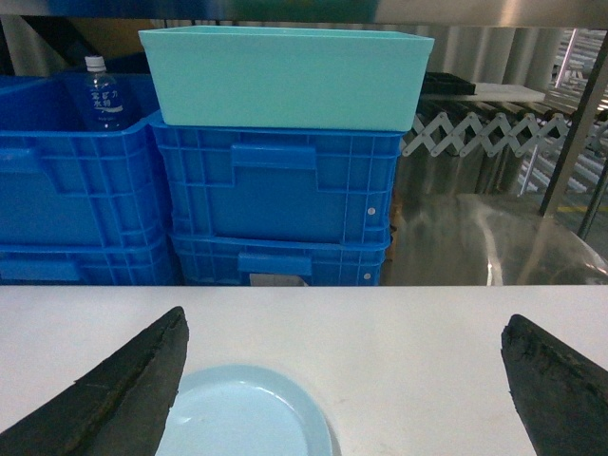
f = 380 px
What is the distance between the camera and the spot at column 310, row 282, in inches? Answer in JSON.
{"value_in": 22.2}
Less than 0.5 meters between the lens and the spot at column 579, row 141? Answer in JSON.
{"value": false}
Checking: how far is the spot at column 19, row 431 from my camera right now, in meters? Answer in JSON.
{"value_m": 0.061}
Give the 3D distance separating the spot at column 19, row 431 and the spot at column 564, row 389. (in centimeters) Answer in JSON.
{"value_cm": 10.1}
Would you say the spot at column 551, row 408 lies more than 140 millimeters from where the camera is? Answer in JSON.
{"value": false}
